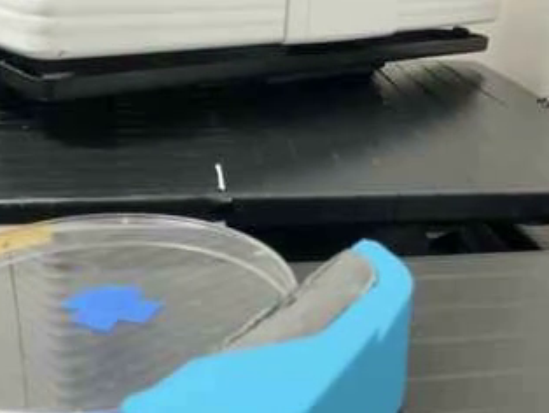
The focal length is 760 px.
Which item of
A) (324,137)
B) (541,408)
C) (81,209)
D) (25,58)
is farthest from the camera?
(324,137)

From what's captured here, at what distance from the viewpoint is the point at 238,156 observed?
0.331 m

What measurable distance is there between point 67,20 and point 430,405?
0.219m

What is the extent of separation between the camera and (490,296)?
0.211 m

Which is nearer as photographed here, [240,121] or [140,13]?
[140,13]

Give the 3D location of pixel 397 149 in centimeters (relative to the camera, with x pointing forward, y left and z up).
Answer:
(34.9, -5.7, 2.6)

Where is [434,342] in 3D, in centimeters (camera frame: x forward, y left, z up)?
(18.8, -4.0, -3.4)

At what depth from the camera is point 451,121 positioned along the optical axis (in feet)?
1.304

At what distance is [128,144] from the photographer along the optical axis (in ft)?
1.118

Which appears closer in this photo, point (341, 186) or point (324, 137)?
point (341, 186)

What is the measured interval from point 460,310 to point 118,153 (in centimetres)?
18.0

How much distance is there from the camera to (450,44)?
1.619 ft

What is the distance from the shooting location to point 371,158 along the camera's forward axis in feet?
1.097

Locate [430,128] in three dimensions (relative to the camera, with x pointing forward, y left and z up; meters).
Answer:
(0.381, -0.080, 0.040)

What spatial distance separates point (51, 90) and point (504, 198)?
0.626 feet

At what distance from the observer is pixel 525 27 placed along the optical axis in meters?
0.543

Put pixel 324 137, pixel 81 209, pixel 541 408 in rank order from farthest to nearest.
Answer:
pixel 324 137
pixel 81 209
pixel 541 408

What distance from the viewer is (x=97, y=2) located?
1.029 ft

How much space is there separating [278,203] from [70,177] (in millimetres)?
82

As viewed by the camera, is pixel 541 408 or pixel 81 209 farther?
pixel 81 209

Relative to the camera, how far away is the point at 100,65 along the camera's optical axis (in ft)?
1.084

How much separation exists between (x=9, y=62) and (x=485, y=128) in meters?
0.228

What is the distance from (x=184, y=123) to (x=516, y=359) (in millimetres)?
229
